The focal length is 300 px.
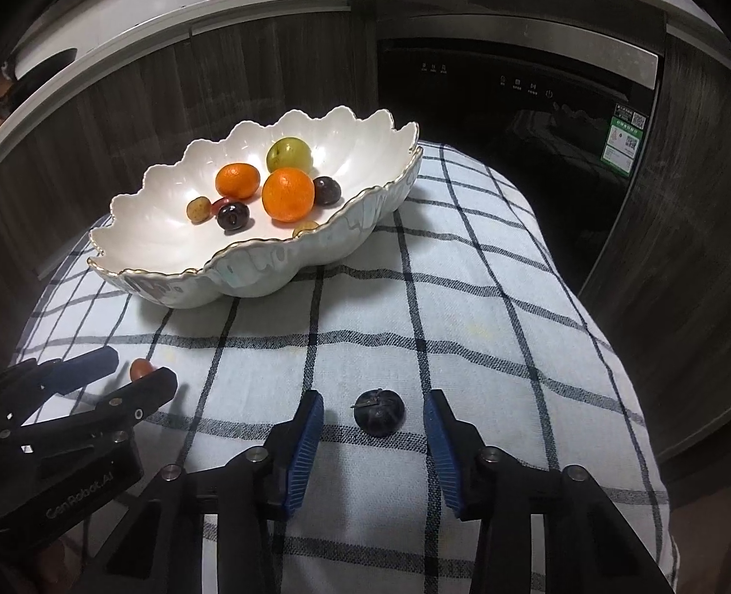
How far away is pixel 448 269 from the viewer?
192 mm

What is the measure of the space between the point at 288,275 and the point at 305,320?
32 millimetres

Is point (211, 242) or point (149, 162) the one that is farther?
point (149, 162)

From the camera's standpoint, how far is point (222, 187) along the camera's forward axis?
254 millimetres

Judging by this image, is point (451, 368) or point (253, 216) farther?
point (253, 216)

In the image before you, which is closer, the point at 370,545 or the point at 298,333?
the point at 370,545

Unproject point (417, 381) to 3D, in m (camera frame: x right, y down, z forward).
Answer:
(0.025, 0.041, 0.139)

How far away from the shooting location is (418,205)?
0.25 metres

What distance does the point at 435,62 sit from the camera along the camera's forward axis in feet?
1.39

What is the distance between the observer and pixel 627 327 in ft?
1.02

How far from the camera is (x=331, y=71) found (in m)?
0.56

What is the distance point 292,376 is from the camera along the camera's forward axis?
0.15 m

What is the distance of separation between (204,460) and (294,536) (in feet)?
0.19

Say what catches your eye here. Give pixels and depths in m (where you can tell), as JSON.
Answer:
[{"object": "green sticker", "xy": [624, 144]}, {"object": "black-fronted appliance", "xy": [514, 122], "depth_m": 0.366}, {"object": "blueberry", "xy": [379, 412], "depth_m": 0.120}]

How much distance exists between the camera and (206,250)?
0.23m

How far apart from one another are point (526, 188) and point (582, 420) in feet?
1.36

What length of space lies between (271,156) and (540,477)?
315mm

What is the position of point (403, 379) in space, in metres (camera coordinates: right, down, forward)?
(0.019, 0.040, 0.141)
